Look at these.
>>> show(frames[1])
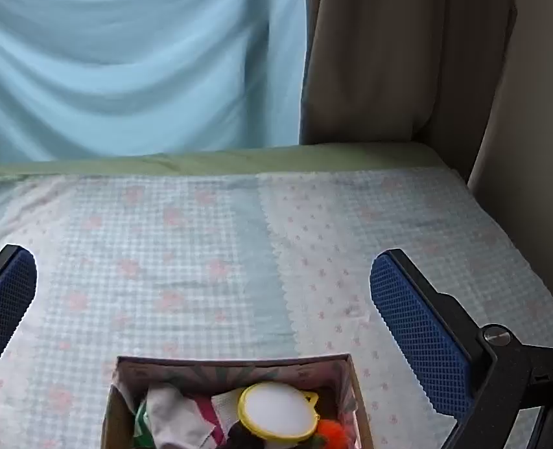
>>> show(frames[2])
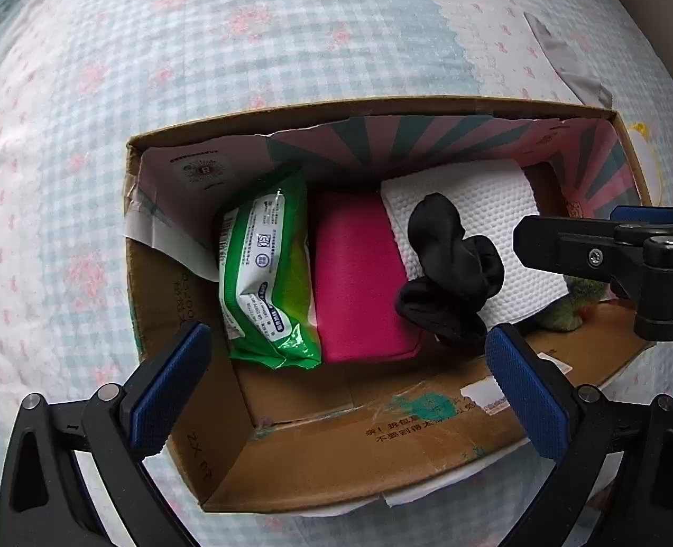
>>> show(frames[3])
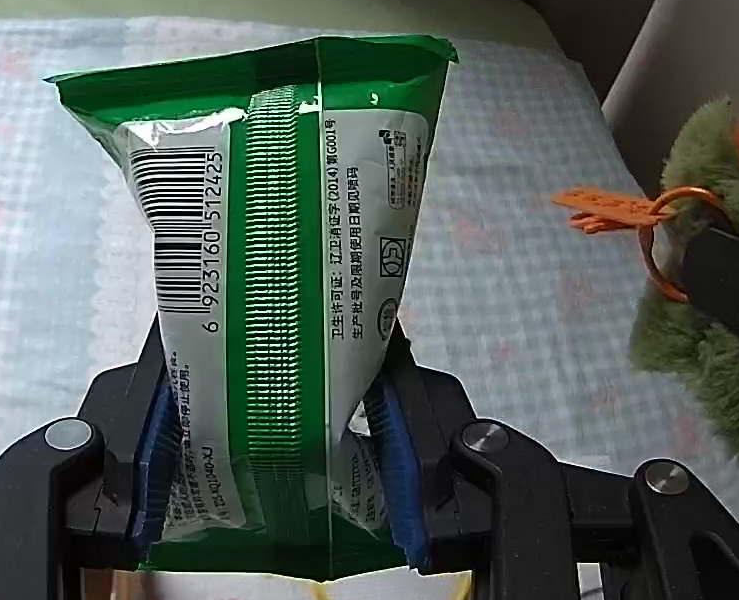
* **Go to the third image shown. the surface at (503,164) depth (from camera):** 23.3 inches
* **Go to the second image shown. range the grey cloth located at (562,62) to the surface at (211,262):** 16.6 inches
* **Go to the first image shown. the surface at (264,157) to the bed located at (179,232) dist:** 12.6 inches
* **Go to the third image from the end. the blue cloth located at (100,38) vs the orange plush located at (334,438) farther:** the blue cloth
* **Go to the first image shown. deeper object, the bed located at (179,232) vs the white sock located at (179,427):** the bed
